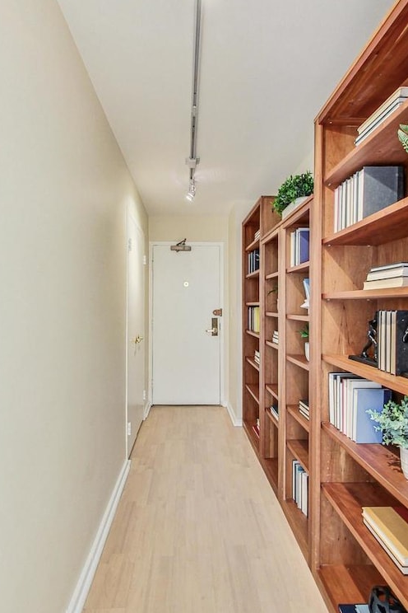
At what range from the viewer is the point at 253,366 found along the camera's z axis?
3514 mm

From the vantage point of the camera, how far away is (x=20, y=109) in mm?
1062

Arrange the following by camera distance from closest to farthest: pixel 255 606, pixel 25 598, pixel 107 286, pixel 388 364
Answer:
pixel 25 598 → pixel 388 364 → pixel 255 606 → pixel 107 286

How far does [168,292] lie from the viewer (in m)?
4.60

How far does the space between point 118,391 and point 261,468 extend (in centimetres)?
130

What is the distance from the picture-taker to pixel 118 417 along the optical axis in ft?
8.39

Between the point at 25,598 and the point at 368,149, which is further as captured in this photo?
the point at 368,149

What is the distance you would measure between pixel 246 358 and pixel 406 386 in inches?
111

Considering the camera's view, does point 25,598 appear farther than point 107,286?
No

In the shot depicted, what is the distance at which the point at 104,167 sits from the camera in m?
2.19

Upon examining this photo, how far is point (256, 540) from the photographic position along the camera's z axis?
2015 millimetres

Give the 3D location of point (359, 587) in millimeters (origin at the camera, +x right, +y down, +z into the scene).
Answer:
(671, 1207, 1586)

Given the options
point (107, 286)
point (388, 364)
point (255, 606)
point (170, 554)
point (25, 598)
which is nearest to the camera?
point (25, 598)

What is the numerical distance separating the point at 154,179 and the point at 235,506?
2.65 m

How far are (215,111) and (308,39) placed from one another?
67 cm

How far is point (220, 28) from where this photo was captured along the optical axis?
1.52 meters

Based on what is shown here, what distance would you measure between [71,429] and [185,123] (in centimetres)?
184

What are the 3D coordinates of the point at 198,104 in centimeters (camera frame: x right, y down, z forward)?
(-3, -111, 207)

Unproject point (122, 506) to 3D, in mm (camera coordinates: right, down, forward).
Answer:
(-525, 1279, 2337)

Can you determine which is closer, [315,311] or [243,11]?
[243,11]

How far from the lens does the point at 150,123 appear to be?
229cm

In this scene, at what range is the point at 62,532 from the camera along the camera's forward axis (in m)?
1.39

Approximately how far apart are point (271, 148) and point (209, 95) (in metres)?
0.83
